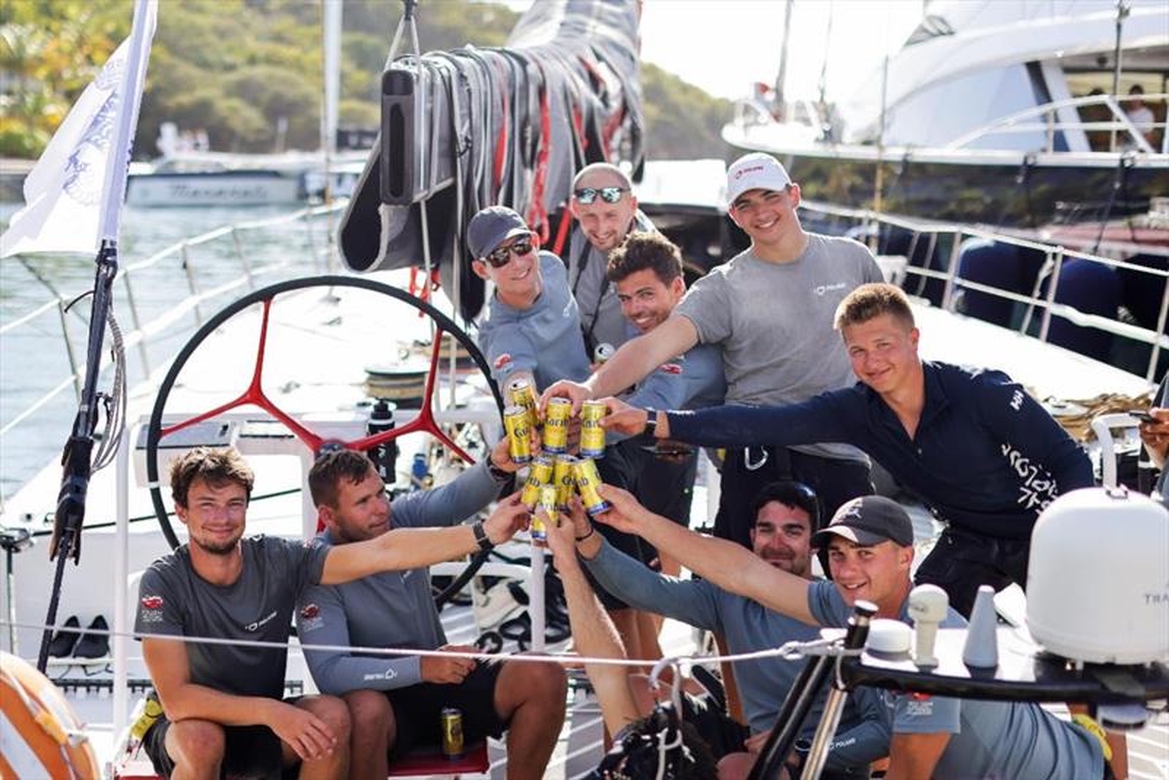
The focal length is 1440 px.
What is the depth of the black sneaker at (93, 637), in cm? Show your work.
Edge pixels: (97, 615), (97, 659)
Physical size across the line of sight ≈ 15.7 cm
Size in pixels = 659 - 615 = 44 px
Distance from the camera = focal length · physical size / size in pixels = 1440 · 15.7 / 44 = 513.8 cm
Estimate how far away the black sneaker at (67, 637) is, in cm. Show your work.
Edge pixels: (76, 615), (55, 658)
Physical size across the line of sight ≈ 16.8 cm
Size in pixels = √((76 - 55)² + (658 - 615)²) = 48 px
Distance from the camera = focal length · physical size / size in pixels = 1440 · 16.8 / 48 = 504.0 cm
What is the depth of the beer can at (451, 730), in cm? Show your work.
Edge pixels: (451, 708), (453, 758)
Physical size across the line of sight ≈ 11.4 cm
Size in pixels = √((453 - 451)² + (758 - 708)²) = 50 px
Distance from the camera = focal length · physical size / size in pixels = 1440 · 11.4 / 50 = 328.3 cm
